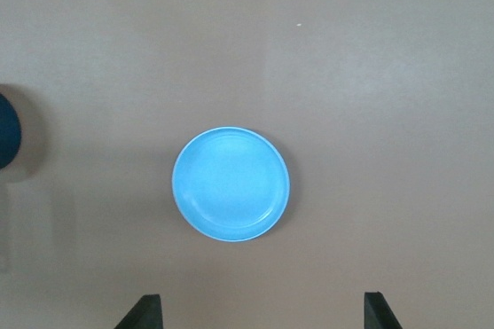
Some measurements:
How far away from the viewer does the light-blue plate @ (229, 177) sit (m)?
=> It's roughly 0.592 m from the lens.
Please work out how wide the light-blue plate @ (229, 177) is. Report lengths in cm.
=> Around 19.9 cm across.
